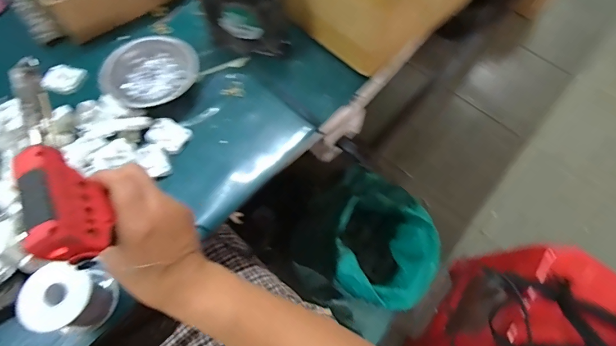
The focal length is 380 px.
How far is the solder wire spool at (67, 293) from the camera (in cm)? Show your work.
Edges: (16, 297), (118, 297)
Physical size ≈ 10.9 cm
Size in pixels = 118 - 16 = 102 px
Depth = focal length * physical size / size in pixels = 380 * 10.9 / 102 = 40.6 cm
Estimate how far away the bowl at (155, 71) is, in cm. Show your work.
Edges: (98, 72), (199, 71)
Physical size ≈ 15.3 cm
Size in pixels = sqrt((199 - 98)^2 + (72 - 71)^2) = 101 px
Depth = focal length * physical size / size in pixels = 380 * 15.3 / 101 = 57.6 cm
